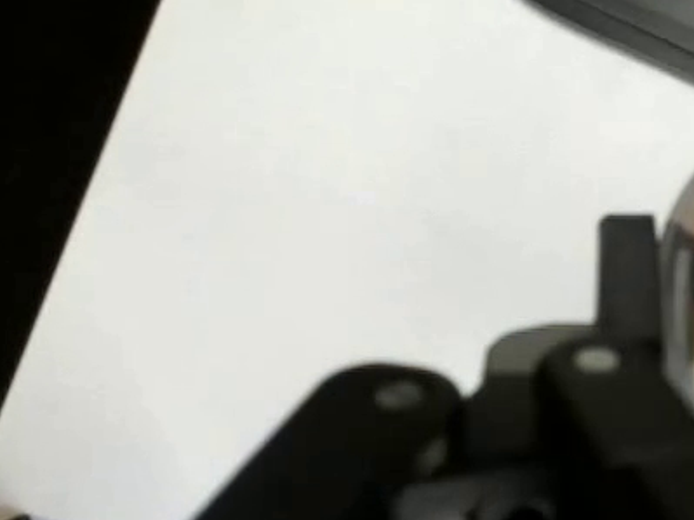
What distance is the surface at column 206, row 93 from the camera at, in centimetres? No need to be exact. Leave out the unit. 39
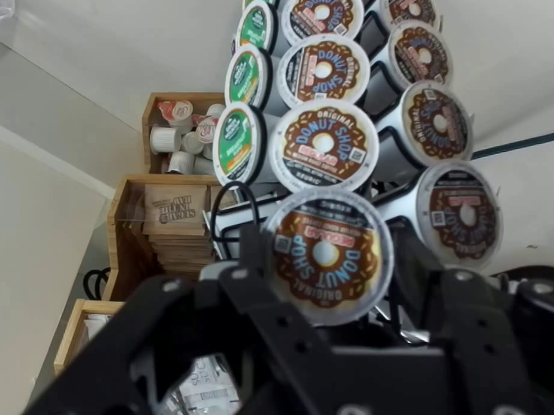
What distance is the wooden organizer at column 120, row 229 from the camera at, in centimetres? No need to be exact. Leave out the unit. 42
